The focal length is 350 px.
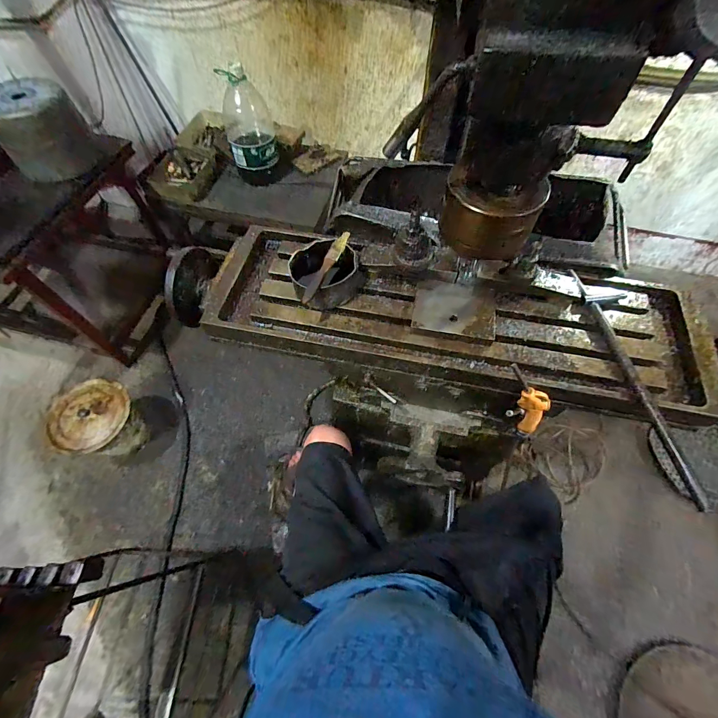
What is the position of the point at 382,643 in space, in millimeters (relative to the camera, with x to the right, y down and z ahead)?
(21, 265, 327)

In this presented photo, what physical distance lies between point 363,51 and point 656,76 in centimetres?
102.4

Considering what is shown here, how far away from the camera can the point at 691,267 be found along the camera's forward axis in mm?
1711

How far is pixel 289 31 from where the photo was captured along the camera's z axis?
1335 millimetres

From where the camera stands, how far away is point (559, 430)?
1.304 m

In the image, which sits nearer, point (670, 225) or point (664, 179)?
point (664, 179)

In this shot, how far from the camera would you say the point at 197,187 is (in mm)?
1418

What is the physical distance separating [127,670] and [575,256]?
1564mm

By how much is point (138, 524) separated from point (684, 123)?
94.53 inches

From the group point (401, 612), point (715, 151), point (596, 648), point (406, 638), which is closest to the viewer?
point (406, 638)

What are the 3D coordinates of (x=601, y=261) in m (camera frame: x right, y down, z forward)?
(0.421, -0.170, 0.611)

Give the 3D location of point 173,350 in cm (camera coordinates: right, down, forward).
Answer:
(-84.3, -4.1, 159.8)

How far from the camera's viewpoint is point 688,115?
4.082ft

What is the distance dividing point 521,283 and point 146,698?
1460 millimetres

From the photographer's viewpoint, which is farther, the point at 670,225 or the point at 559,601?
the point at 670,225

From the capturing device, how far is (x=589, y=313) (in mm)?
567

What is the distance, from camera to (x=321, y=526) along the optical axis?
1.962 ft

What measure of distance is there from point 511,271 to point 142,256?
1.691m

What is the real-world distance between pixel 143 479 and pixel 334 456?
3.313 ft

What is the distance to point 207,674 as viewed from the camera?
1022 mm

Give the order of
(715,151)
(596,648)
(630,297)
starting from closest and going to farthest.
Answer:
(630,297), (596,648), (715,151)

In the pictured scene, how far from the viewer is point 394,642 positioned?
1.075 ft

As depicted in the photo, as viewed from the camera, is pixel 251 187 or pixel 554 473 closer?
pixel 554 473
